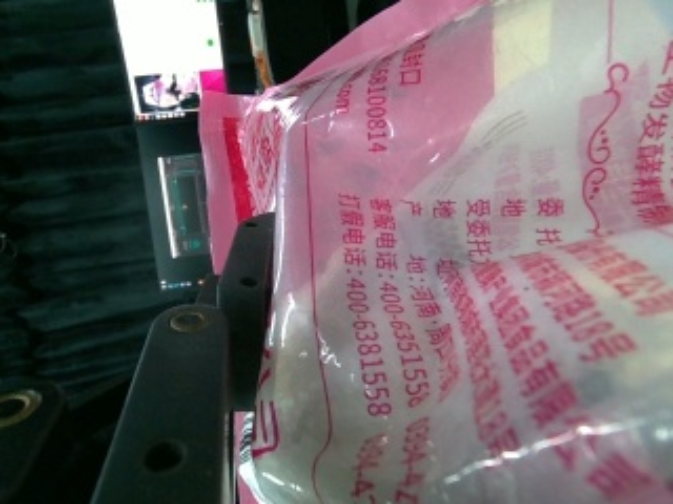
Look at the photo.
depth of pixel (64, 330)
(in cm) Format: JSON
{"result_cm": 234.9}
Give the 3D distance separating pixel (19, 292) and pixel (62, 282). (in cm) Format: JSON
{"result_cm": 22.4}
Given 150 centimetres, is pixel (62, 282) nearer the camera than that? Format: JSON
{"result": false}
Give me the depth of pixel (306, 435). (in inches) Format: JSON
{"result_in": 3.0}
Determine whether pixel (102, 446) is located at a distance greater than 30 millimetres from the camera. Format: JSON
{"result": true}
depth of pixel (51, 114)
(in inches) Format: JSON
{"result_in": 89.6}
